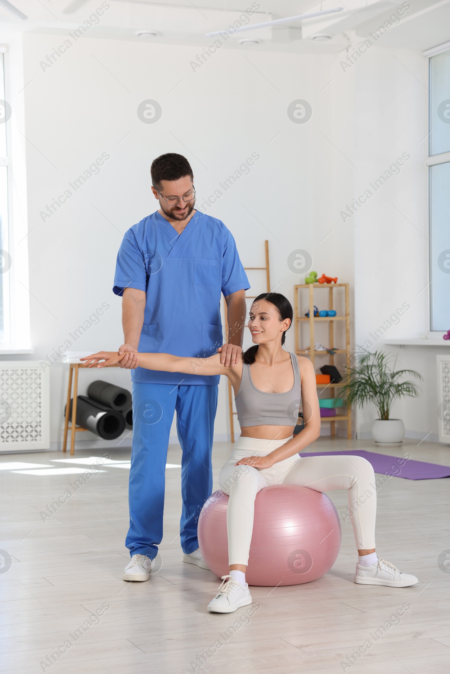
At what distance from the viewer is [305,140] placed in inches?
233

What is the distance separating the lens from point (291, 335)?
19.6 ft

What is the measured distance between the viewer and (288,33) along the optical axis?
5.47m

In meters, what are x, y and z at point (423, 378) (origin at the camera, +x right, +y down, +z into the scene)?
(1.53, 0.32, 5.59)

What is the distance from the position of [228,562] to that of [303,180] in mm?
4339

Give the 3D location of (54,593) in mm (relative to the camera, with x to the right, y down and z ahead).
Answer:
(-518, 784, 2209)

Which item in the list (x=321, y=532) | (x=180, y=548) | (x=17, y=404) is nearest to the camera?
(x=321, y=532)

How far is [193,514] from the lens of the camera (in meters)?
2.47

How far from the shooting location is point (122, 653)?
1.75m

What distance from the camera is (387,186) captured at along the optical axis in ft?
18.9

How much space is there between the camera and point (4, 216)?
5.51 m

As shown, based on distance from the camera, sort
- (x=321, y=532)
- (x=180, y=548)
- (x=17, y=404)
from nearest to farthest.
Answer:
(x=321, y=532), (x=180, y=548), (x=17, y=404)

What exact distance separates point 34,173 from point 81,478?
232 cm

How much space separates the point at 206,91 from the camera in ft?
18.5

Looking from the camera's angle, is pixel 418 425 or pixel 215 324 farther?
pixel 418 425

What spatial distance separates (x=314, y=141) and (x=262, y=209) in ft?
2.43

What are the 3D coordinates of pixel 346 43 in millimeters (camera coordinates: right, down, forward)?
(951, -2305, 5676)

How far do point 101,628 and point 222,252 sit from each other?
1.25 m

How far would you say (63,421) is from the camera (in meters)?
5.37

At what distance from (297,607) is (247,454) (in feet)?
1.56

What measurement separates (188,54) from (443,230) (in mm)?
2427

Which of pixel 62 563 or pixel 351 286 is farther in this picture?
pixel 351 286

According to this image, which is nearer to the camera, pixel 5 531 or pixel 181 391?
pixel 181 391
